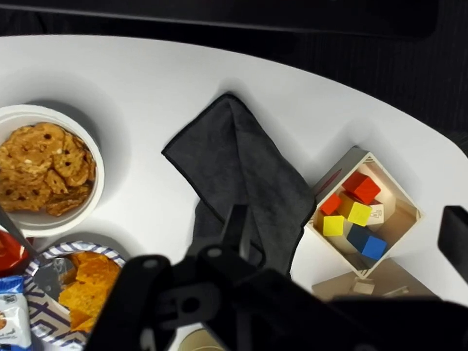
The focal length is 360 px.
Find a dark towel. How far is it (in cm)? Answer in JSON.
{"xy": [221, 151], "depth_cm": 49.2}
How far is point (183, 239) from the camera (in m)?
0.521
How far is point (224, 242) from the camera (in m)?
0.124
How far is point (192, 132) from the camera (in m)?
0.493
